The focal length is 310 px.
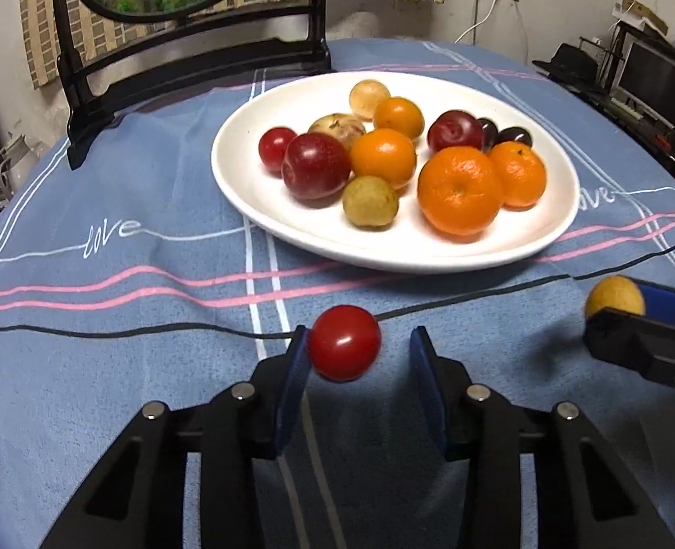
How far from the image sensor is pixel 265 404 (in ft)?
0.254

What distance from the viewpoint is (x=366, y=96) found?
22.4cm

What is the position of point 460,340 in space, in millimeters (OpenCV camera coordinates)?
(55, 30, 129)

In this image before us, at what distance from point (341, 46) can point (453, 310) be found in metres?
0.490

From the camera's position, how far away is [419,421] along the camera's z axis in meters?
0.109

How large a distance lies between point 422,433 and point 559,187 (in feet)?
0.566

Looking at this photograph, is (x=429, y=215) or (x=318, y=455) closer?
(x=318, y=455)

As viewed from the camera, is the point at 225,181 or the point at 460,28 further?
the point at 460,28

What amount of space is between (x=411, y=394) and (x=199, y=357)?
0.297ft

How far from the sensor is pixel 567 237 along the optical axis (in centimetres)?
16.1

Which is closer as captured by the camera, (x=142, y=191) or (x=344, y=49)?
(x=142, y=191)

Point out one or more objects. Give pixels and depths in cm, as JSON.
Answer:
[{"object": "red cherry tomato", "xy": [343, 343], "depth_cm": 11.0}]

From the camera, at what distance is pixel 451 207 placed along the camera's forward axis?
0.444ft

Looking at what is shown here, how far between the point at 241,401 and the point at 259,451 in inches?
0.59

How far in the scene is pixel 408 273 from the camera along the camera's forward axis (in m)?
0.148

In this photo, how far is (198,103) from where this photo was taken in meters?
0.305

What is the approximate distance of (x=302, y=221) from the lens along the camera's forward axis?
0.164m

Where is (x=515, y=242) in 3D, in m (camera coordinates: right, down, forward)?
(0.095, -0.016, 0.145)
